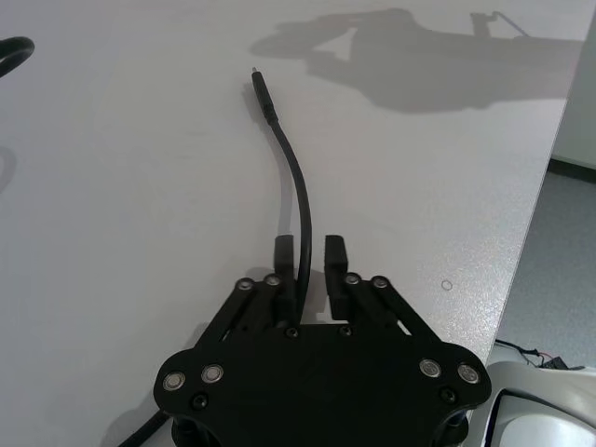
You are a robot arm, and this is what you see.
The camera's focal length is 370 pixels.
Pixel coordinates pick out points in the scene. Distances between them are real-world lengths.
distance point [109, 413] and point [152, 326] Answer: 0.035 meters
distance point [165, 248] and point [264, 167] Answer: 0.066 meters
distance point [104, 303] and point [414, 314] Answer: 0.131 meters
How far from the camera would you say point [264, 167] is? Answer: 0.198 meters
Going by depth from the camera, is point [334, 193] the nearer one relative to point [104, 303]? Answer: nope
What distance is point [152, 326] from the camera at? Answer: 0.156 meters
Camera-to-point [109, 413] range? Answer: 0.141 meters
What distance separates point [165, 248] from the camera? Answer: 0.174 meters
